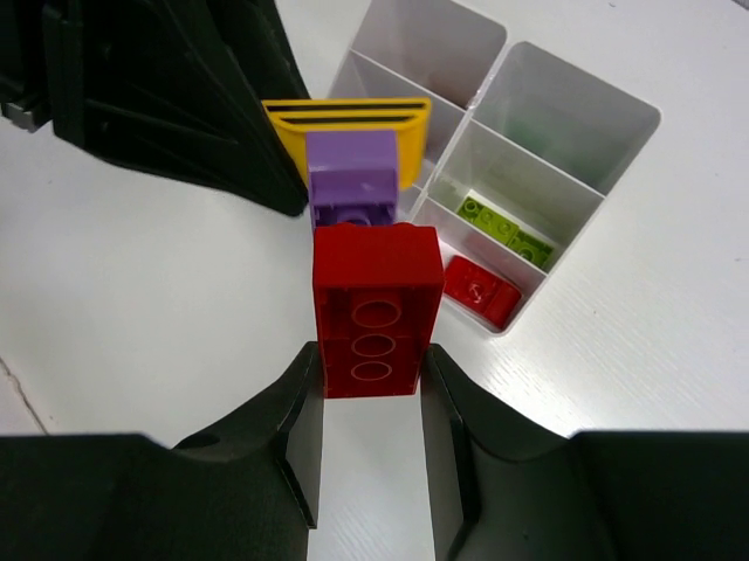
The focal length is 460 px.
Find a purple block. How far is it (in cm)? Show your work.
Pixel: (352, 164)
Endpoints: (310, 179), (397, 176)
Size in pixels = √((397 - 310)² + (179 - 176)²) = 87 px
True size ≈ 2.9 cm
Distance = focal length × true size / size in pixels = 460 × 2.9 / 87 = 15.3 cm
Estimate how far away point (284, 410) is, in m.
0.089
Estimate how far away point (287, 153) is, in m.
0.162
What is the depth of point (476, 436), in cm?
7.4
